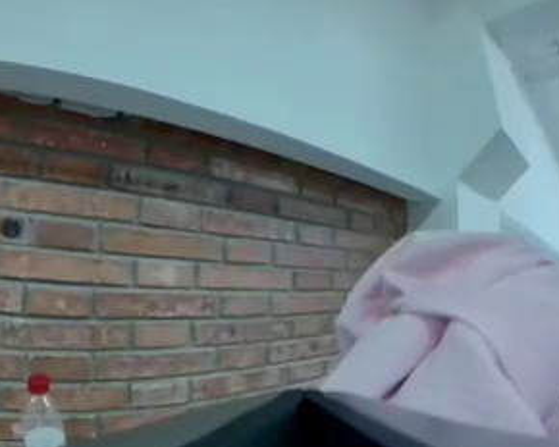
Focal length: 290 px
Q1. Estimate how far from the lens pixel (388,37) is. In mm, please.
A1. Around 815 millimetres.

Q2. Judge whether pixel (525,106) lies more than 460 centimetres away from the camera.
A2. no

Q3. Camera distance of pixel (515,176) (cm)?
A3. That's 93.8 centimetres.

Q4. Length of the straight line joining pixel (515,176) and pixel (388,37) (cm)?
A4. Somewhere around 71.4 centimetres.

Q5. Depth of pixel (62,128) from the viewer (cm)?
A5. Pixel (62,128) sits about 46.1 centimetres away.

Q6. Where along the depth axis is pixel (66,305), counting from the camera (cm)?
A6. Its depth is about 43.6 centimetres.

